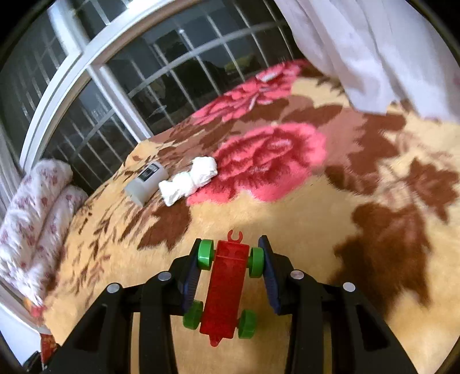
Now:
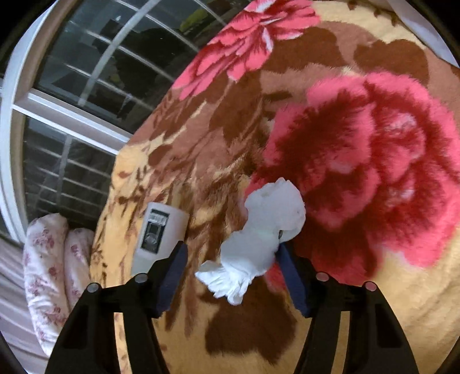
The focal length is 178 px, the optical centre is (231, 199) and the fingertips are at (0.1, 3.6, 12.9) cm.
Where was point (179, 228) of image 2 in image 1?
[160, 177]
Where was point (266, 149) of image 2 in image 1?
[215, 152]
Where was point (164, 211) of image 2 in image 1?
[157, 166]
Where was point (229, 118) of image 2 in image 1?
[209, 140]
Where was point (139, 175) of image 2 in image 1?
[148, 159]
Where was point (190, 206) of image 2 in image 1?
[171, 173]
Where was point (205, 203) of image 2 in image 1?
[178, 172]
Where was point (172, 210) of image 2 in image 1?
[162, 167]
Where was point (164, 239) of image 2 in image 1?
[150, 177]
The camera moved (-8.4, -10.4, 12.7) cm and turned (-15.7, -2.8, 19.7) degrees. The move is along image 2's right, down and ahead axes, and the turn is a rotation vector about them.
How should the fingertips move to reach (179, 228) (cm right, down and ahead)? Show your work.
In image 1: (160, 177)
Lens distortion: small
With the camera's turn undone = (160, 177) rotated by (15.7, 2.8, -19.7) degrees = (154, 152)
Shift in y = 152 − 228 = -76 px
Pixels from centre = 152 − 199 = -47 px
Depth = (focal length × move down − pixels from centre × move ahead) / shift = (178 × (-10.4) − (-47) × 12.7) / (-76) = (-1851.2 − (-596.9)) / (-76) = -1254.3 / (-76) = 16.5 cm
Right of the camera ≈ -5.0 cm
Down from the camera ≈ 2.8 cm
Offset = (right, down, depth) − fingertips = (-5.0, 2.8, 16.5) − (0.1, 3.6, 12.9) = (-5.1, -0.8, 3.6) cm
Between the fingers? no
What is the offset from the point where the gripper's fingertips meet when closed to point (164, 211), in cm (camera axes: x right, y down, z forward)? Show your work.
In image 1: (157, 166)
Lens distortion: small
With the camera's turn undone = (157, 166) rotated by (15.7, 2.8, -19.7) degrees = (146, 142)
Shift in y = 142 − 211 = -69 px
Pixels from centre = 142 − 199 = -57 px
Depth = (focal length × move down − pixels from centre × move ahead) / shift = (178 × (-10.4) − (-57) × 12.7) / (-69) = (-1851.2 − (-723.9)) / (-69) = -1127.3 / (-69) = 16.3 cm
Right of the camera ≈ -6.6 cm
Down from the camera ≈ 1.2 cm
Offset = (right, down, depth) − fingertips = (-6.6, 1.2, 16.3) − (0.1, 3.6, 12.9) = (-6.7, -2.4, 3.4) cm
Between the fingers? no
